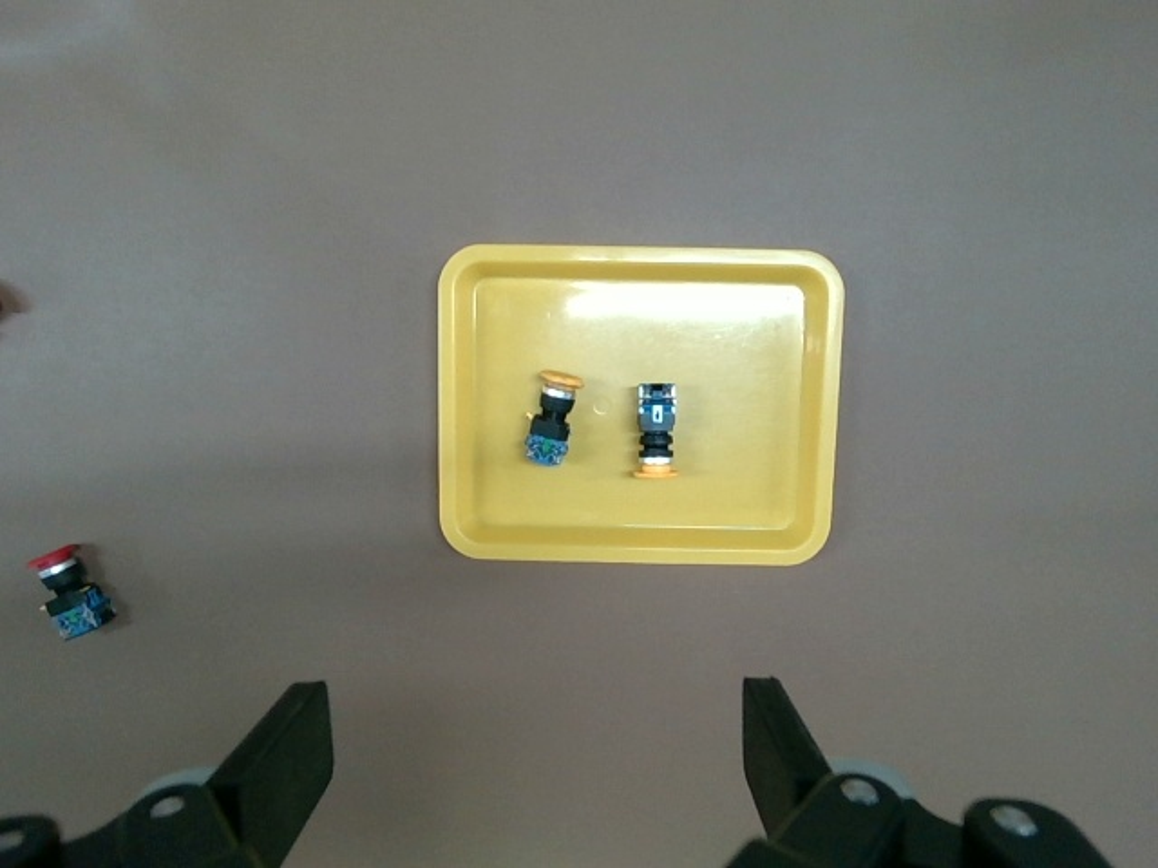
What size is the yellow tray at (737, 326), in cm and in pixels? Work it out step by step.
Real size ~ 33.1 cm
Opposite edges: (440, 401), (836, 408)
Size in pixels = sqrt((836 - 440)**2 + (408 - 401)**2) = 396 px
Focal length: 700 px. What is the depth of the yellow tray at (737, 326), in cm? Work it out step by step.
Distance = focal length * real size / size in pixels = 700 * 33.1 / 396 = 58.5 cm
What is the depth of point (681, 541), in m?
0.61
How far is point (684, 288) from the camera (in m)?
0.60
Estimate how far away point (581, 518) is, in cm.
62.3
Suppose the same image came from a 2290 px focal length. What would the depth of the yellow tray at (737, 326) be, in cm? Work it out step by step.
Distance = focal length * real size / size in pixels = 2290 * 33.1 / 396 = 191.4 cm
